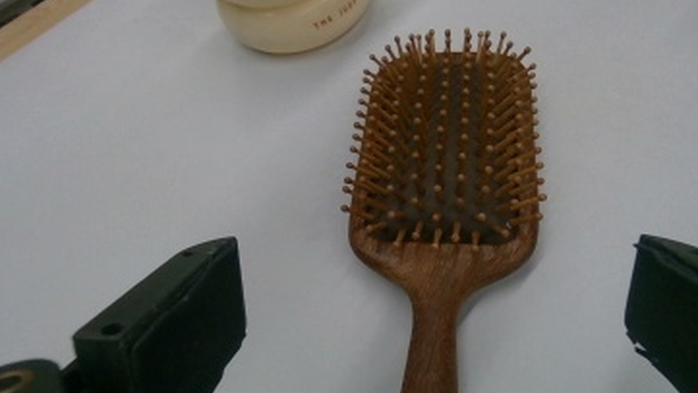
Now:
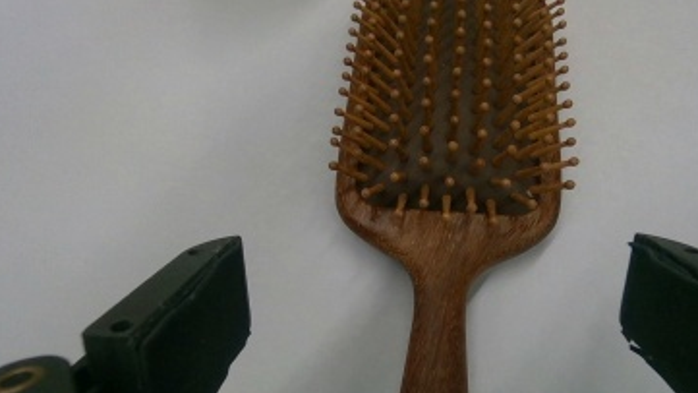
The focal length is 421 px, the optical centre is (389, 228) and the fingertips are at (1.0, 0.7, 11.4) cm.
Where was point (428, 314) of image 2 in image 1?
[423, 328]
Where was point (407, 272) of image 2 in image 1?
[406, 294]
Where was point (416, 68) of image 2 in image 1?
[411, 128]
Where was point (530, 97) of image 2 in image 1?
[507, 146]
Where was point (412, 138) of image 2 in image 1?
[408, 184]
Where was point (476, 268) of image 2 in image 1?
[465, 289]
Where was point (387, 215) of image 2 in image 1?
[390, 248]
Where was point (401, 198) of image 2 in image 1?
[400, 233]
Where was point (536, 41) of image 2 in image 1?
[511, 101]
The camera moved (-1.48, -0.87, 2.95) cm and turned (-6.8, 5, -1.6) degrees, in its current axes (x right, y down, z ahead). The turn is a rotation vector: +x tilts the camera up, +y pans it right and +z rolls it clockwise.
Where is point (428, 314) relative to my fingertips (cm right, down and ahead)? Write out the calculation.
Match in image 1: (423, 328)
Lens distortion: small
Without the rotation = (423, 328) rotated by (6.8, -5, 1.6) degrees = (384, 277)
Parallax in x = 384 - 428 = -44 px
Pixels from centre = 384 - 389 = -5 px
Depth = (focal length · move right - pixels from centre · move ahead) / parallax = (421 · (-1.48) - (-5) · 2.95) / (-44) = (-623.08 - (-14.75)) / (-44) = -608.33 / (-44) = 13.8 cm
Right of the camera = (x - centre x) · depth / focal length = (428 - 389) · 13.8 / 421 = 1.3 cm
Down from the camera = (y - centre y) · depth / focal length = (314 - 228) · 13.8 / 421 = 2.8 cm
Offset = (right, down, depth) - fingertips = (1.3, 2.8, 13.8) - (1.0, 0.7, 11.4) = (0.3, 2.1, 2.4) cm
Would closing now pinch that exact spot? no
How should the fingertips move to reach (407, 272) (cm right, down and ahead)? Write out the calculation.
Match in image 1: (406, 294)
Lens distortion: small
Without the rotation = (406, 294) rotated by (6.8, -5, 1.6) degrees = (368, 243)
Parallax in x = 368 - 407 = -39 px
Pixels from centre = 368 - 389 = -21 px
Depth = (focal length · move right - pixels from centre · move ahead) / parallax = (421 · (-1.48) - (-21) · 2.95) / (-39) = (-623.08 - (-61.95)) / (-39) = -561.13 / (-39) = 14.4 cm
Right of the camera = (x - centre x) · depth / focal length = (407 - 389) · 14.4 / 421 = 0.6 cm
Down from the camera = (y - centre y) · depth / focal length = (272 - 228) · 14.4 / 421 = 1.5 cm
Offset = (right, down, depth) - fingertips = (0.6, 1.5, 14.4) - (1.0, 0.7, 11.4) = (-0.4, 0.8, 3.0) cm
Would closing now pinch that exact spot? no
